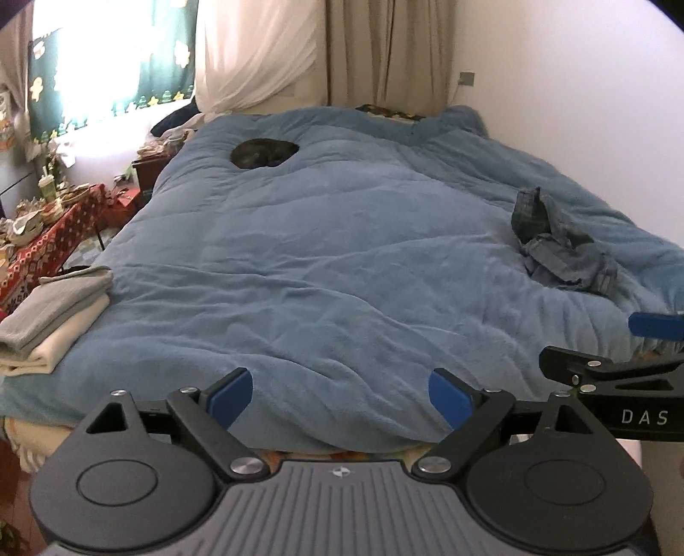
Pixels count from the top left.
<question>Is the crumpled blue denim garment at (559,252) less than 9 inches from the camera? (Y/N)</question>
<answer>N</answer>
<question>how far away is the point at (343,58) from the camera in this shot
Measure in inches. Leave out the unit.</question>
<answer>60.2</answer>
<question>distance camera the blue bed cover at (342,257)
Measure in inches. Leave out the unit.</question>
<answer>22.1</answer>
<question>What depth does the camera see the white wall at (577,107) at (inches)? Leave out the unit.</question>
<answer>32.4</answer>
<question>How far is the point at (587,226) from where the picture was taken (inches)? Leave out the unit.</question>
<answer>28.7</answer>
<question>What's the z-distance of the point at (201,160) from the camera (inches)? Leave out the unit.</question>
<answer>46.2</answer>
